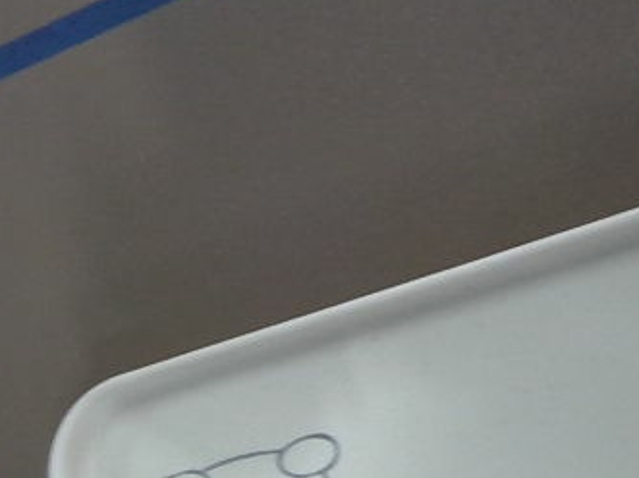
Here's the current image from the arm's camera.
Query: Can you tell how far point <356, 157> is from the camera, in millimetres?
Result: Approx. 266mm.
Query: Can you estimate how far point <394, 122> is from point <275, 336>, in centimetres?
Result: Approx. 7.3cm.
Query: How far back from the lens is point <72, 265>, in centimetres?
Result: Approx. 28.7cm.
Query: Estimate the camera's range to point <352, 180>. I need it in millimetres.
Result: Approx. 267mm.
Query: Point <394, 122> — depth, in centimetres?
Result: Approx. 26.3cm.
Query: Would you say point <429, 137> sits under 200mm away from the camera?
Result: No.
